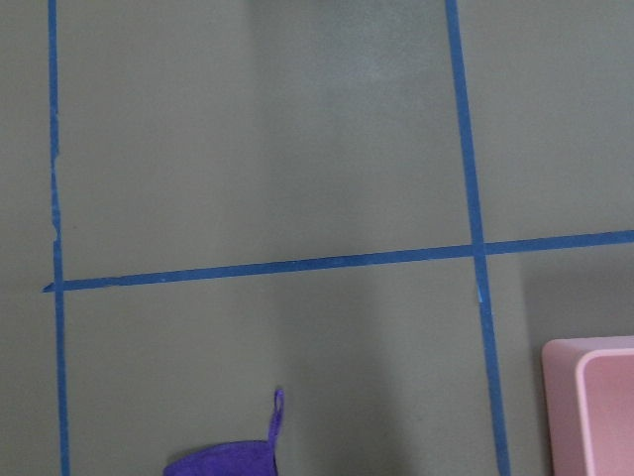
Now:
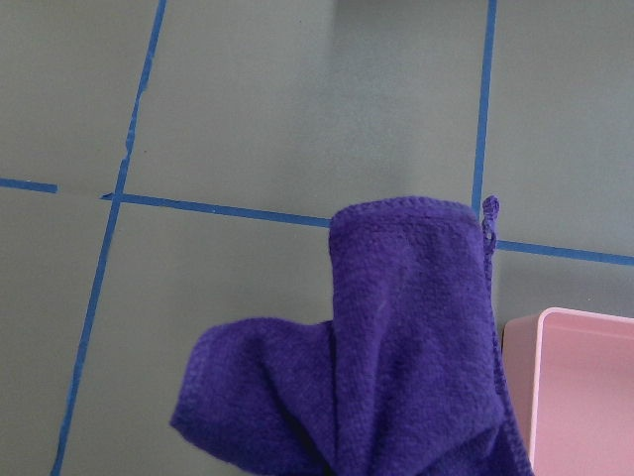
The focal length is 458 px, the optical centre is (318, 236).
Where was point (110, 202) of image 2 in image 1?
[53, 294]
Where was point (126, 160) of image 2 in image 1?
[57, 241]
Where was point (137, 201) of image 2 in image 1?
[80, 287]
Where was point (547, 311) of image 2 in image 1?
[587, 357]
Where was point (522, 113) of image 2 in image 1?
[512, 66]
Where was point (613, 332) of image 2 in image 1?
out of view
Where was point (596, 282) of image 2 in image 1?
out of view
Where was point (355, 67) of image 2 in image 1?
[288, 63]
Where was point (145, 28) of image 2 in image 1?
[41, 80]
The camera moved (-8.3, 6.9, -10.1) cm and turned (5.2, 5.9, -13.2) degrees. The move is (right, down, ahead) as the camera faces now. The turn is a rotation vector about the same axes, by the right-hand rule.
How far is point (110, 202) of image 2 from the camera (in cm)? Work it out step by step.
Same point in image 1: (53, 294)
Lens distortion: small
With the camera's turn undone = (53, 294) rotated by (-5.2, -5.9, 13.2) degrees = (-29, 269)
Shift in x = -29 - 110 = -139 px
Pixels from centre = -29 - 318 = -347 px
Depth = (focal length * move right - pixels from centre * move ahead) / shift = (458 * (-8.3) - (-347) * (-10.1)) / (-139) = (-3801.4 - 3504.7) / (-139) = -7306.1 / (-139) = 52.6 cm
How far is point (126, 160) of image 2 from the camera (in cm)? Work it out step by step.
Same point in image 1: (57, 241)
Lens distortion: small
With the camera's turn undone = (57, 241) rotated by (-5.2, -5.9, 13.2) degrees = (-8, 215)
Shift in x = -8 - 126 = -134 px
Pixels from centre = -8 - 318 = -326 px
Depth = (focal length * move right - pixels from centre * move ahead) / shift = (458 * (-8.3) - (-326) * (-10.1)) / (-134) = (-3801.4 - 3292.6) / (-134) = -7094 / (-134) = 52.9 cm
